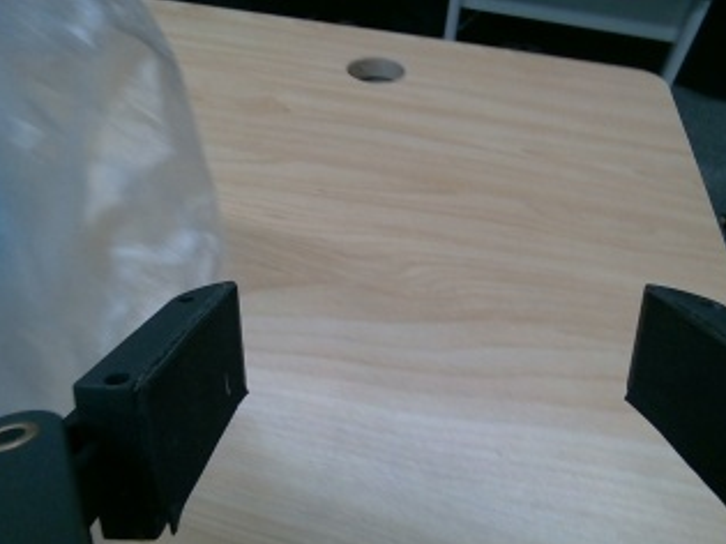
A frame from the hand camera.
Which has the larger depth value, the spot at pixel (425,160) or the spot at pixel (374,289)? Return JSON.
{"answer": "spot at pixel (425,160)"}
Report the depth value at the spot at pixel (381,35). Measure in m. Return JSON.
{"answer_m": 0.472}
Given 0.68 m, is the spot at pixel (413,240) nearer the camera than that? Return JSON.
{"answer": true}
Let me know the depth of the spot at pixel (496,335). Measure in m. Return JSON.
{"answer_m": 0.236}
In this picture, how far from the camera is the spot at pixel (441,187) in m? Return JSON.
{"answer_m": 0.312}
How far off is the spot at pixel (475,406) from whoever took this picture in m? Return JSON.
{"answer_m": 0.210}
